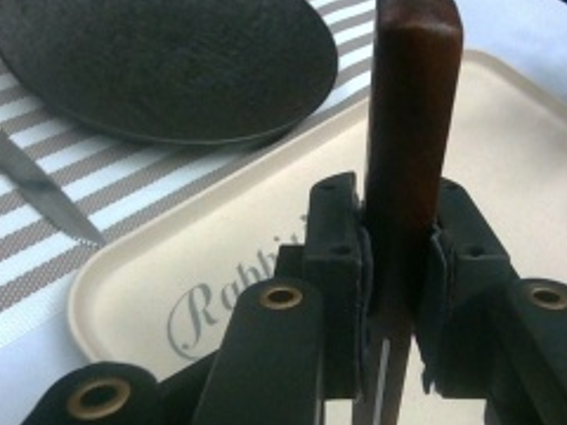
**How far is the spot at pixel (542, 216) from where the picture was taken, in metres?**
Around 0.327 metres.

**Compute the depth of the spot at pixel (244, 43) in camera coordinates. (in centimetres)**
Looks like 36.1 centimetres.

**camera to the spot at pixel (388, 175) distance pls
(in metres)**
Somewhere near 0.081 metres.

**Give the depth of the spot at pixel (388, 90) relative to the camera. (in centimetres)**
Approximately 7.4 centimetres.

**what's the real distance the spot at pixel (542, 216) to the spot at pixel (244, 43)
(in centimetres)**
Around 23.5 centimetres.

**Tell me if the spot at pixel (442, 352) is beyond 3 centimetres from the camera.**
Yes

